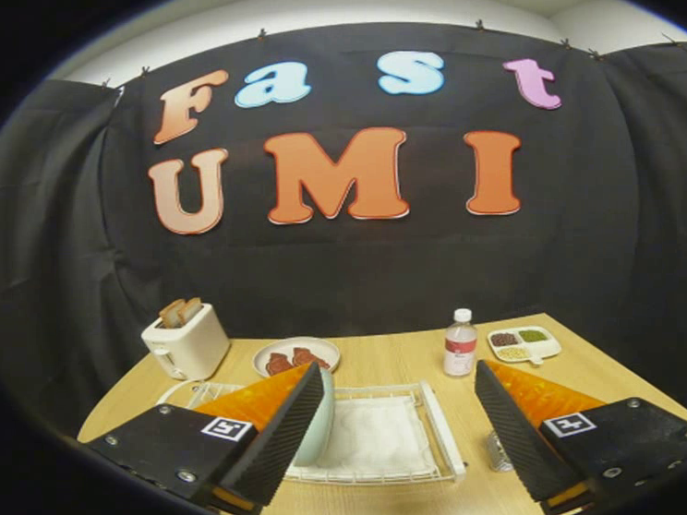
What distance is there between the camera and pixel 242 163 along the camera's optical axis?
759 millimetres

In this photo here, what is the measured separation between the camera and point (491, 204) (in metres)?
0.726

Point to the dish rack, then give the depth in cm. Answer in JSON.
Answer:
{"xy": [381, 441], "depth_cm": 38.5}

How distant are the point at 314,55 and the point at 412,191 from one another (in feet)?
1.759

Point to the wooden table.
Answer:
(418, 510)

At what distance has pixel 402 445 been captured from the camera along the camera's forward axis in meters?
0.372

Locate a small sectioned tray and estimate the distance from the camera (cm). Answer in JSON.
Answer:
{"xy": [525, 343], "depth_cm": 58.6}

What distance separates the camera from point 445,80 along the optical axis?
652 millimetres

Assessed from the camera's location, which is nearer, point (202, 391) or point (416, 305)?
point (202, 391)

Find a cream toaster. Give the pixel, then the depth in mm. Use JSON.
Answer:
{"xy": [187, 343], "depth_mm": 558}

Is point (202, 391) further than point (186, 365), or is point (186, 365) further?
point (186, 365)

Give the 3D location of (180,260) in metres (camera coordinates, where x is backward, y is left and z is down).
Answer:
(-0.850, 0.513, 0.009)

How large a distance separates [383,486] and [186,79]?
121.8 cm

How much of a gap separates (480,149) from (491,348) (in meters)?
0.588

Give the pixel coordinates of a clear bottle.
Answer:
(460,344)

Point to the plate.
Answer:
(317, 426)

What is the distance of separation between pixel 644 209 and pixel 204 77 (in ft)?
4.768

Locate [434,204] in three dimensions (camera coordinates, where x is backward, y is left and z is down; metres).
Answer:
(-0.742, -0.231, -0.159)

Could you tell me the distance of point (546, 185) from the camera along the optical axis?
0.692 m

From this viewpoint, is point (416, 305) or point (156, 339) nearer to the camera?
point (156, 339)

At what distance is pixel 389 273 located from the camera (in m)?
0.797

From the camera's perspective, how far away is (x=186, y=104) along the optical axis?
2.376ft

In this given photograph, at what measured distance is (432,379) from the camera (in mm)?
547
